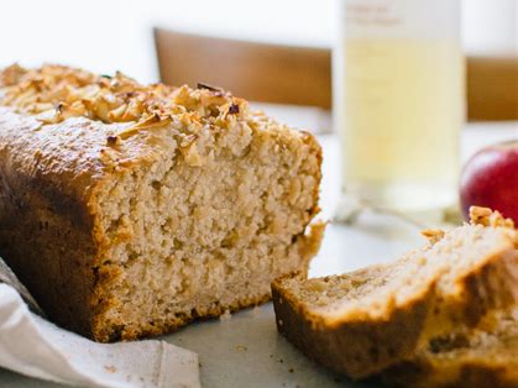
> Tell me how wide the pale yellow liquid in bottle at (401, 121) is. Use centimeters.
6.0 centimeters
> How far is the pale yellow liquid in bottle at (401, 121) from where the picture was taken, in centimeters?
77.5 centimeters
